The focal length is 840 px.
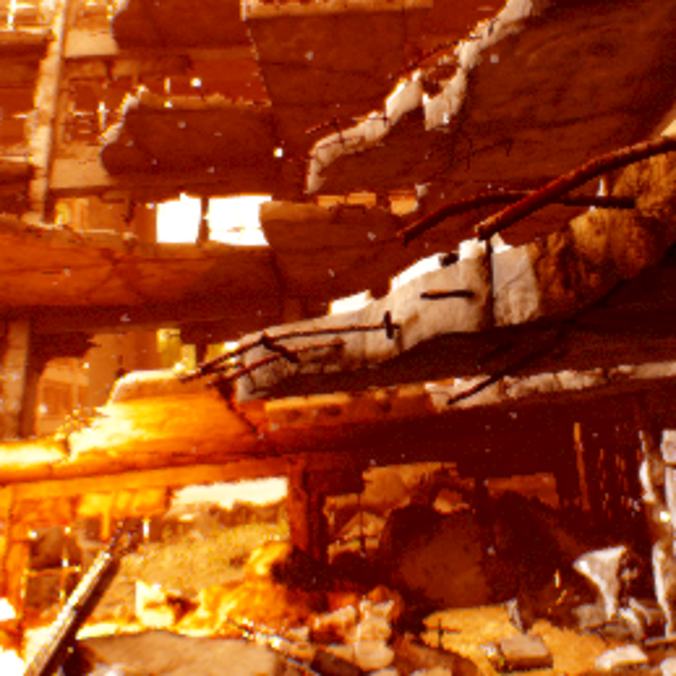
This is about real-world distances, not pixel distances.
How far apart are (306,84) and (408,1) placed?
2.61m

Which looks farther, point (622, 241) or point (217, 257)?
point (217, 257)

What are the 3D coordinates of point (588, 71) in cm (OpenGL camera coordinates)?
(235, 250, -732)

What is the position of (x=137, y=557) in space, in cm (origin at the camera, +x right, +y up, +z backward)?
(-517, -575, -2488)

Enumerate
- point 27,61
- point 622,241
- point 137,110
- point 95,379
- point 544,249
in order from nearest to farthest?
point 622,241 → point 544,249 → point 137,110 → point 27,61 → point 95,379

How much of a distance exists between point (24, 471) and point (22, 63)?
9.19 meters

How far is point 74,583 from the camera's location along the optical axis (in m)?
18.5

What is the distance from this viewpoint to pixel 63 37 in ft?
61.5

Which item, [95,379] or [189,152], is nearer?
[189,152]

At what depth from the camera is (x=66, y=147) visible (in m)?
18.1

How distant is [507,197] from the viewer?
220 centimetres

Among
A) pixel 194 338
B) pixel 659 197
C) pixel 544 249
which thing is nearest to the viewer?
pixel 659 197

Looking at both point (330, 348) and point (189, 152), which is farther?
point (189, 152)

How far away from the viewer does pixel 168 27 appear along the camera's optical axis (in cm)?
1787

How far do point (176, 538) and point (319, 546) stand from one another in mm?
12169

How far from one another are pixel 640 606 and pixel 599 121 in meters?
6.05

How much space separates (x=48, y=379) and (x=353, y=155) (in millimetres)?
46005

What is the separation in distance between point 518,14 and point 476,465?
33.9 feet

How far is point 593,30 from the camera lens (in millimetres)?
6528

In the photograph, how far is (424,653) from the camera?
33.6 feet

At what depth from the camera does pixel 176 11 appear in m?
17.4

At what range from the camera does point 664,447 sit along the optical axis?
999 centimetres

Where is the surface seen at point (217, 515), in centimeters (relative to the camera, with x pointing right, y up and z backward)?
(-371, -572, -3001)
